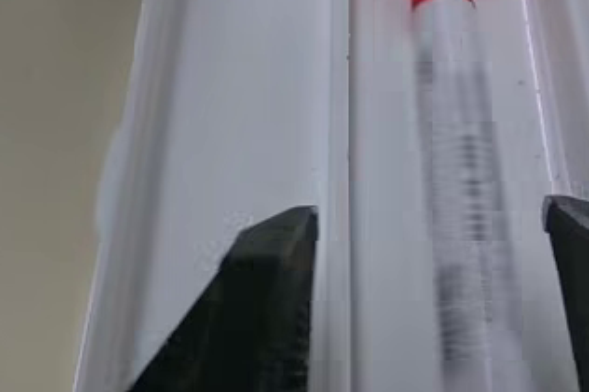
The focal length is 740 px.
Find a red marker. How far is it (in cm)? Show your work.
Location: (470, 210)
Edges: (427, 211), (503, 205)
Span in the image = sqrt((503 - 427)^2 + (211 - 205)^2) = 76 px
Real span ≈ 1.4 cm
Depth = focal length * real span / span in the image = 740 * 1.4 / 76 = 13.6 cm
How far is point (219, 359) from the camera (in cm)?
6.7
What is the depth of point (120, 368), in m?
0.11
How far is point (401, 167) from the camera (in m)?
0.14
